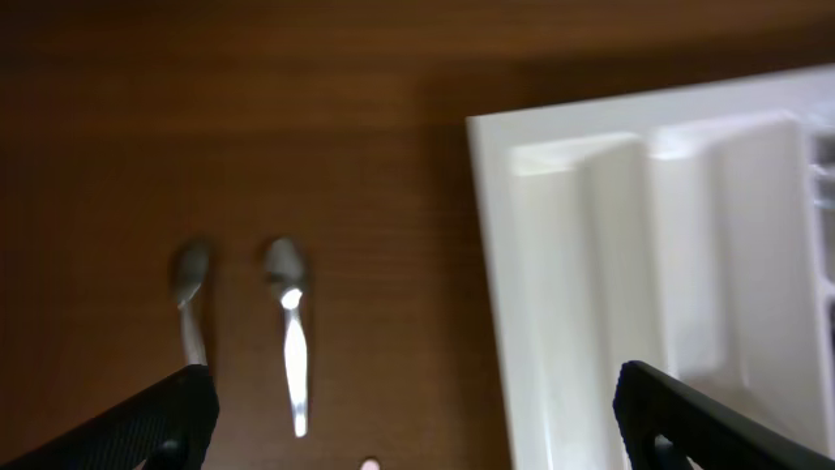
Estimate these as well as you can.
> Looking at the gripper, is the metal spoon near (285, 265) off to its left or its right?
Left.
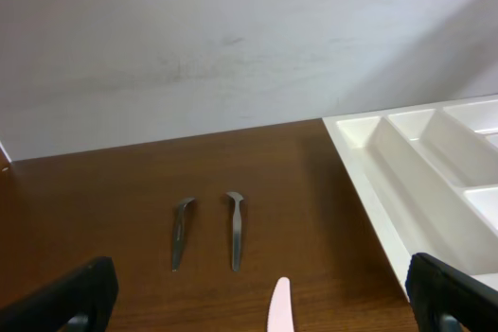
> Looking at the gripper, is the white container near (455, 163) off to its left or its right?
Right.
